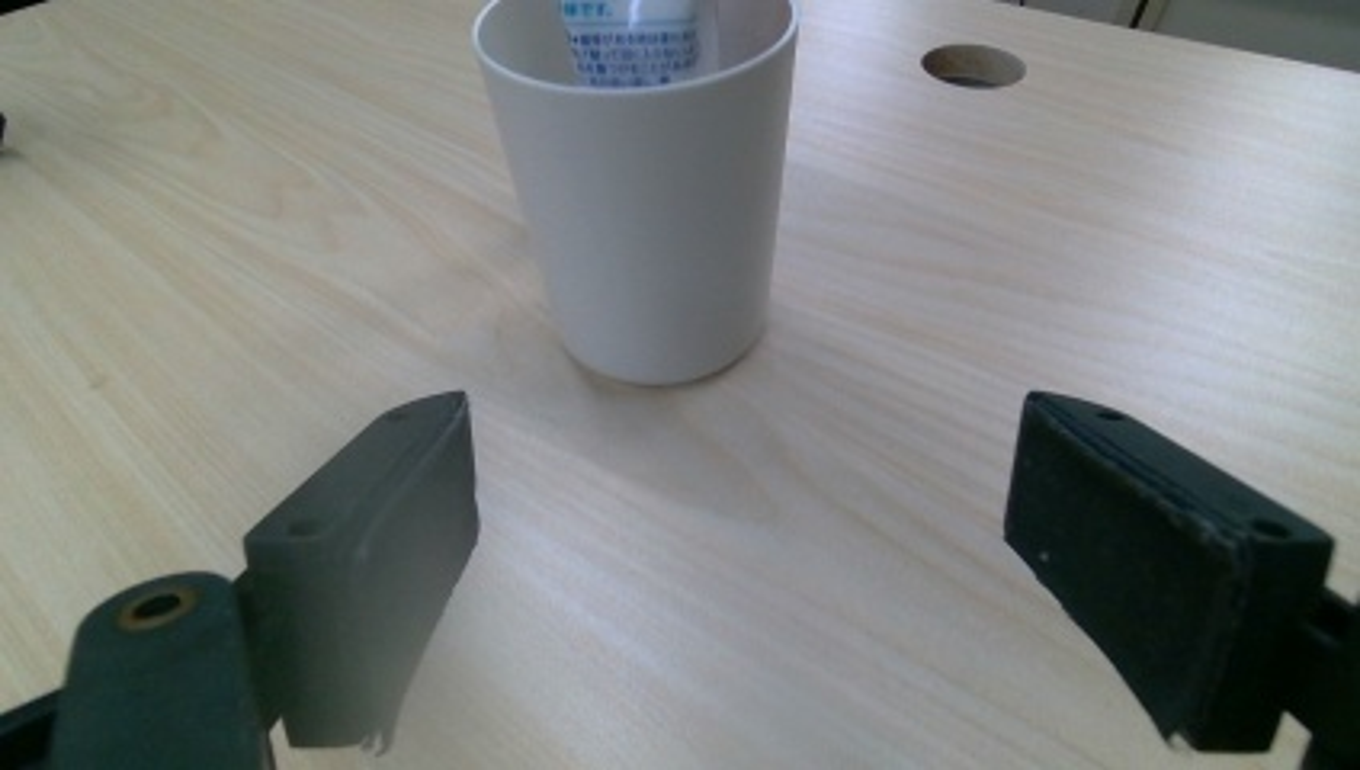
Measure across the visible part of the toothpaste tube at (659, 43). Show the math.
True size ≈ 2.9 cm
Edge pixels: (572, 43), (713, 43)
Size in the image = 713 - 572 = 141 px
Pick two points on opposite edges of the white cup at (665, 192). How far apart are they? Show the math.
True size ≈ 6.5 cm
Edge pixels: (518, 192), (777, 192)
Size in the image = 777 - 518 = 259 px
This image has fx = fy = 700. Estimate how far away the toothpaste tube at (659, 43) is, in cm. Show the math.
Distance = focal length · true size / size in the image = 700 · 2.9 / 141 = 14.4 cm
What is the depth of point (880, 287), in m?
0.241
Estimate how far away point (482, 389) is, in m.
0.217
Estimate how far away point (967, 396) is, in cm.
20.8
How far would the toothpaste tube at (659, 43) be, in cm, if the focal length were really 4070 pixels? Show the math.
Distance = focal length · true size / size in the image = 4070 · 2.9 / 141 = 83.7 cm
